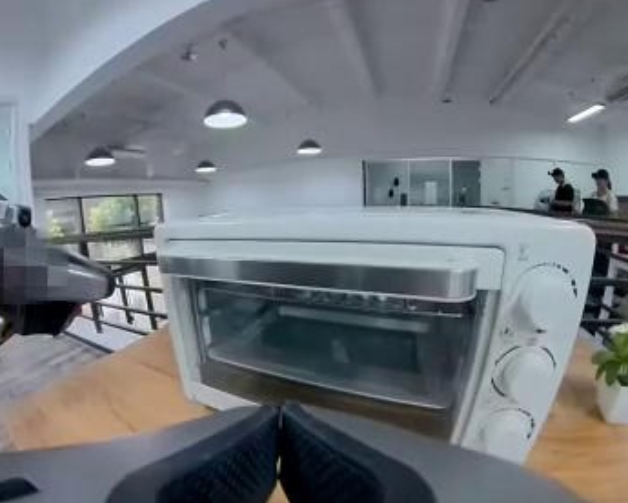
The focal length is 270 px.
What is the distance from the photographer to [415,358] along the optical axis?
35.5 cm

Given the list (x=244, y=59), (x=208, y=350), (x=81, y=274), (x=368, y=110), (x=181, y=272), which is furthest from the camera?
(x=368, y=110)

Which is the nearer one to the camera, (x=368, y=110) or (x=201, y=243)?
(x=201, y=243)

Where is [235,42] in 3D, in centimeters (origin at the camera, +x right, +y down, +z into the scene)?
(-93.4, -268.3, 297.7)

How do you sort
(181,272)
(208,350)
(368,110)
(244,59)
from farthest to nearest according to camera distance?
(368,110), (244,59), (208,350), (181,272)

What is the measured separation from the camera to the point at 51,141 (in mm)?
3477

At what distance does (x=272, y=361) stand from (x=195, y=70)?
445.4 centimetres

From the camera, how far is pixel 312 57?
3656mm

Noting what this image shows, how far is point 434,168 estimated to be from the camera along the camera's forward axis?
214.99 inches

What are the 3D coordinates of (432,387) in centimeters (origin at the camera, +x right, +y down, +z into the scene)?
(13.6, 15.0, 27.9)

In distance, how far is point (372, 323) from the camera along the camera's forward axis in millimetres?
461

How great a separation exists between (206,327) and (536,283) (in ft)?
1.202

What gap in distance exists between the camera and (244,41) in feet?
9.852

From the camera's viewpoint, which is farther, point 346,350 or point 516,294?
point 346,350

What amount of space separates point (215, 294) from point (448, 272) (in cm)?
30.3

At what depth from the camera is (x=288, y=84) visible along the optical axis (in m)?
4.294

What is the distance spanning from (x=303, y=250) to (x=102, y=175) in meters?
6.516

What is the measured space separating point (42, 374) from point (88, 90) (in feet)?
7.393

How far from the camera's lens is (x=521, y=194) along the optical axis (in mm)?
4959

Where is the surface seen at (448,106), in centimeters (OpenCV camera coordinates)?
(273.3, -291.6, 500.7)

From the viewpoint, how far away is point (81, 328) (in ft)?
6.609

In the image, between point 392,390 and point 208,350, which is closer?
point 392,390

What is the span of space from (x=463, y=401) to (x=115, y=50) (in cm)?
228.9
